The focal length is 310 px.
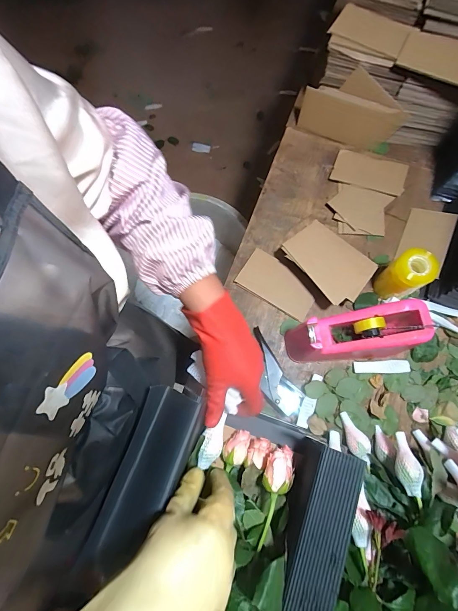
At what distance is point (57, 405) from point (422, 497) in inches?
18.44

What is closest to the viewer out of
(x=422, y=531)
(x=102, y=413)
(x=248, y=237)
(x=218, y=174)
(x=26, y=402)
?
(x=26, y=402)

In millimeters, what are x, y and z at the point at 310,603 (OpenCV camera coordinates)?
(78, 288, 295)

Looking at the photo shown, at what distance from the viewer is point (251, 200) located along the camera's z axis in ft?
5.162

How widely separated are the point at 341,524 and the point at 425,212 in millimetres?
557

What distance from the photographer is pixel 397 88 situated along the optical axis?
0.562 meters

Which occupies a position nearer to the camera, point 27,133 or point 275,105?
point 27,133

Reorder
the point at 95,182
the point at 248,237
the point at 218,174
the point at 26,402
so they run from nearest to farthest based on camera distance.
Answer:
1. the point at 26,402
2. the point at 95,182
3. the point at 248,237
4. the point at 218,174

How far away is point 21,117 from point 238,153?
158.5 cm

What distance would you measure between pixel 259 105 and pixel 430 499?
1844 mm

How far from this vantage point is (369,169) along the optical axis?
2.039ft

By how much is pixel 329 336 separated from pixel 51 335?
398mm

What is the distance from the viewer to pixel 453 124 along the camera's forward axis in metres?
0.573

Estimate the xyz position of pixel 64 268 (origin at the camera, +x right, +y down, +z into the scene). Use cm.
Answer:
(-10.4, -2.3, 20.2)

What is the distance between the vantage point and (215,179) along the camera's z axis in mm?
1626

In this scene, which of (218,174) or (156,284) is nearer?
(156,284)

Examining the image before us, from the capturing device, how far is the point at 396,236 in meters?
0.599

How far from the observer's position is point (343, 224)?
60.4 centimetres

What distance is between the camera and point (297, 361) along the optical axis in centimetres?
54.1

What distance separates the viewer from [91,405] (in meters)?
0.253

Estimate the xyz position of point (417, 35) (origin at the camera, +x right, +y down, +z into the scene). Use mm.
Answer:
(328, -470, 550)

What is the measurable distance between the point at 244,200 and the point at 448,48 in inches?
42.80

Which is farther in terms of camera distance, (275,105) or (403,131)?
(275,105)
